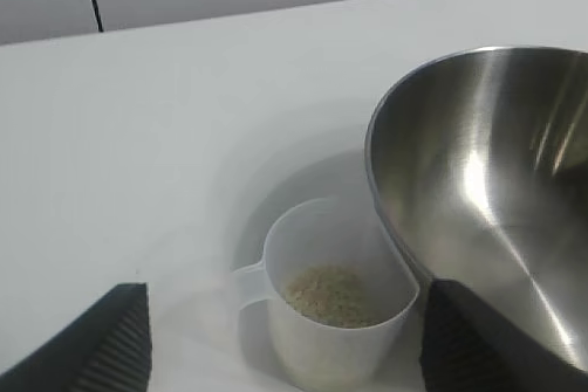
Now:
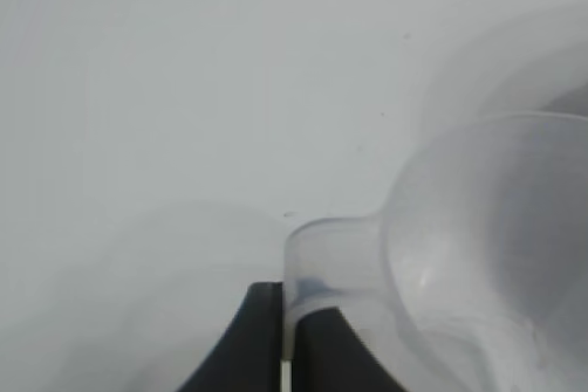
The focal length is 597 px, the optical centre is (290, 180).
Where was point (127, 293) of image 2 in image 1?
[1, 305]
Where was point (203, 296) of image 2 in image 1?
[51, 306]
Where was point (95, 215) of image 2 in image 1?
out of view
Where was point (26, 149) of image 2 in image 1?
out of view
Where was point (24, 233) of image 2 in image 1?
out of view
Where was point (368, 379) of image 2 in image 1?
on the gripper
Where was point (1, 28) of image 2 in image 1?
out of view
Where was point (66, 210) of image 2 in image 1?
out of view
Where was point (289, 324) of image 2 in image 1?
on the gripper
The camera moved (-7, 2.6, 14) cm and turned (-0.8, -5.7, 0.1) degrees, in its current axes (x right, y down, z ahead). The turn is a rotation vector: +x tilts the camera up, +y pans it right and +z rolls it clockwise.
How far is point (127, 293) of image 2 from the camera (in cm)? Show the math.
Same point in image 1: (1, 305)
Lens distortion: small
With the camera's turn undone = (1, 305) rotated by (0.8, 5.7, -0.1) degrees = (72, 292)
Parallax in x = 72 - 127 = -55 px
Pixels from centre = 72 - 290 = -218 px
Depth = (focal length * move right - pixels from centre * move ahead) / parallax = (597 * (-7) - (-218) * 14) / (-55) = (-4179 - (-3052)) / (-55) = -1127 / (-55) = 20.5 cm
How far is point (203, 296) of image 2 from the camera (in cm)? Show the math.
Same point in image 1: (51, 306)
Lens distortion: small
With the camera's turn undone = (51, 306) rotated by (0.8, 5.7, -0.1) degrees = (118, 294)
Parallax in x = 118 - 203 = -85 px
Pixels from centre = 118 - 290 = -172 px
Depth = (focal length * move right - pixels from centre * move ahead) / parallax = (597 * (-7) - (-172) * 14) / (-85) = (-4179 - (-2408)) / (-85) = -1771 / (-85) = 20.8 cm
